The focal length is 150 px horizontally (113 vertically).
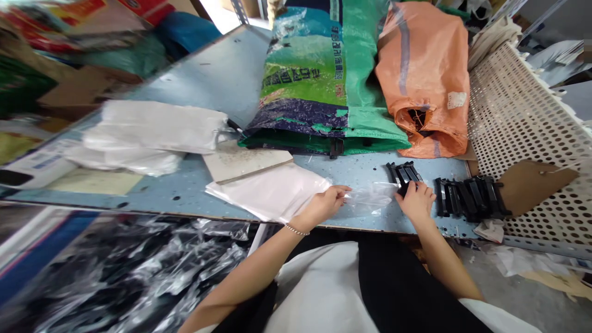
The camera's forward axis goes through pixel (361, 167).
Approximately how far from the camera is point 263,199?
37.7cm

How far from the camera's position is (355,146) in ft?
1.79

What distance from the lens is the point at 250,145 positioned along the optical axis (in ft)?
1.34

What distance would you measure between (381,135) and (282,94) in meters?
0.34

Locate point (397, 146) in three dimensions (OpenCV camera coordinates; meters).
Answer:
(0.138, -0.107, 0.567)

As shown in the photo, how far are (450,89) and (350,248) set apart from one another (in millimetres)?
834

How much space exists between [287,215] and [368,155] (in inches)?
13.47

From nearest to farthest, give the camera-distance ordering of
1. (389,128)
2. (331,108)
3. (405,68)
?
1. (331,108)
2. (389,128)
3. (405,68)

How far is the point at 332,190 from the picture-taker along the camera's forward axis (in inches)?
11.93

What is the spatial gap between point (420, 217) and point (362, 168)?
256mm

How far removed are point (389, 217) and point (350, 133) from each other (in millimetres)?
350

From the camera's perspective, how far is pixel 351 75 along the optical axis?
507 millimetres

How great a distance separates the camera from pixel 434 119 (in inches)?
24.61

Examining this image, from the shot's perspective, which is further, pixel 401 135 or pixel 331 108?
pixel 401 135

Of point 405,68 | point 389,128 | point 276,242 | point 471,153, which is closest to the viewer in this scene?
point 276,242

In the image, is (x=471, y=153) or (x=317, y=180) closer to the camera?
(x=317, y=180)

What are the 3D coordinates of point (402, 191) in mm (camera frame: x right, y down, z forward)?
(130, 103, 465)

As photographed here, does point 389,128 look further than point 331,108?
Yes

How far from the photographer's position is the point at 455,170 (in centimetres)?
59.2

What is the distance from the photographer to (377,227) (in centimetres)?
41.6

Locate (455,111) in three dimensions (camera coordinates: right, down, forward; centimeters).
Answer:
(38.3, -30.1, 59.8)

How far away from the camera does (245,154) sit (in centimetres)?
42.0

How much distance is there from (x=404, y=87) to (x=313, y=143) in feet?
1.43
